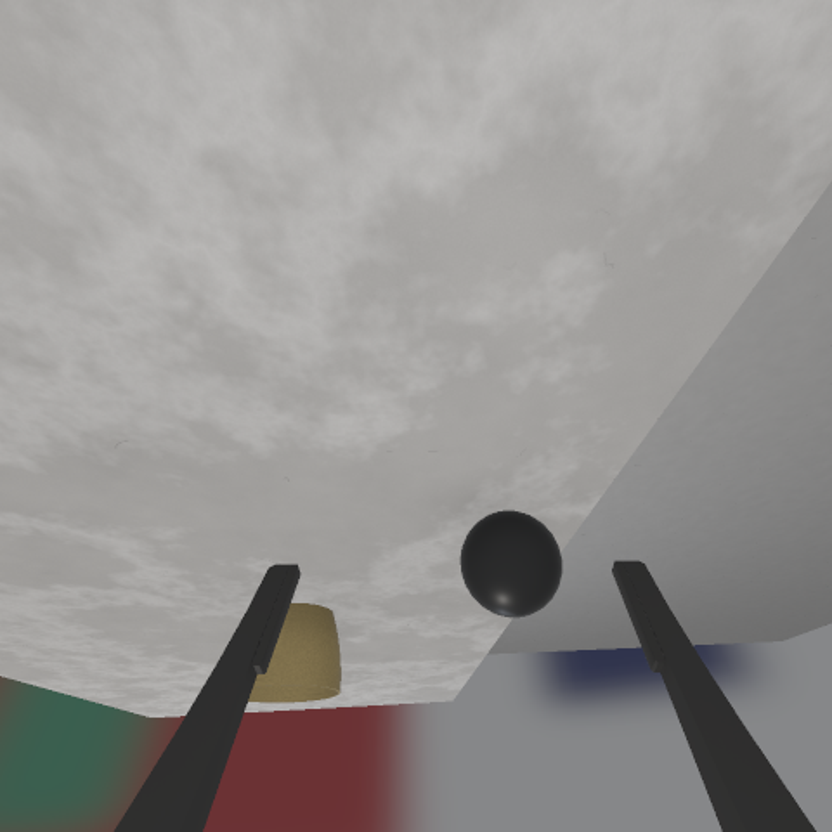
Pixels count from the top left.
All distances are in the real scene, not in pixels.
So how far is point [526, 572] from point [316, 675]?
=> 234 millimeters
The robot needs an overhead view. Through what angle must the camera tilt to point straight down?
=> 49°
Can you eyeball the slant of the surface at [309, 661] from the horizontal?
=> 83°
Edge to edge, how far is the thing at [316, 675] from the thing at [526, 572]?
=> 183 millimeters
